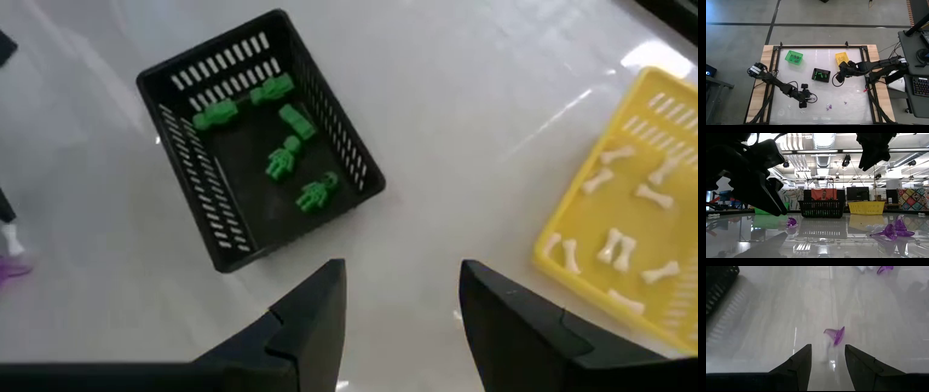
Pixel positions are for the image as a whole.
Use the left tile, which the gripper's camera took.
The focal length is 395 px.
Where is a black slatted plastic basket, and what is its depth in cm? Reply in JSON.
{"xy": [198, 192], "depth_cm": 24.6}
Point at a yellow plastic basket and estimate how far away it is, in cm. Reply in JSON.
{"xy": [572, 246], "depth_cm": 26.8}
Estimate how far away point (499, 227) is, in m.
0.28
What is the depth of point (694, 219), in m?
0.27
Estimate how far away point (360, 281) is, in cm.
27.5
